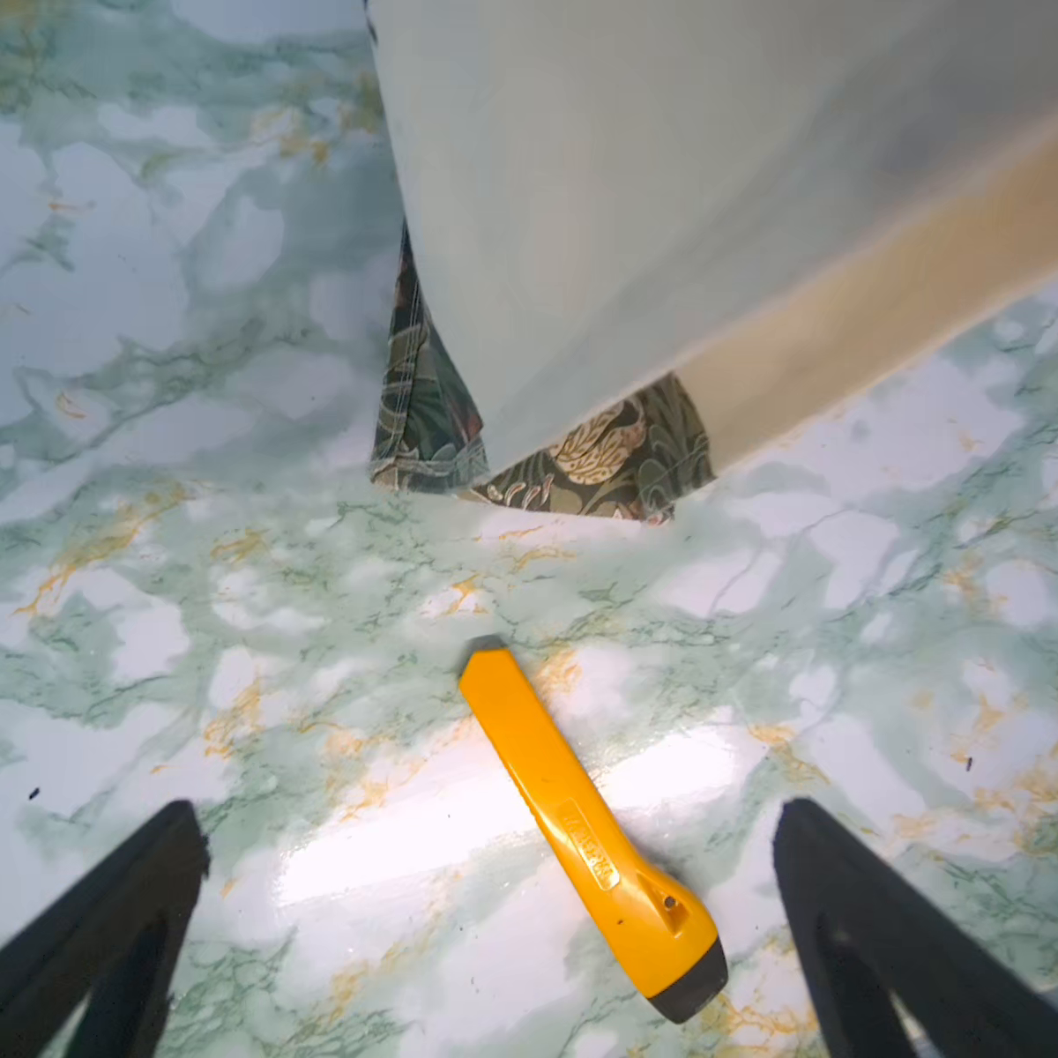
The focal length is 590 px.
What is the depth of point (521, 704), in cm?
23.3
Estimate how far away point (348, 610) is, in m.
0.236
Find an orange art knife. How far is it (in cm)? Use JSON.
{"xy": [589, 828], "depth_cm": 22.8}
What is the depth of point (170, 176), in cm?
23.1
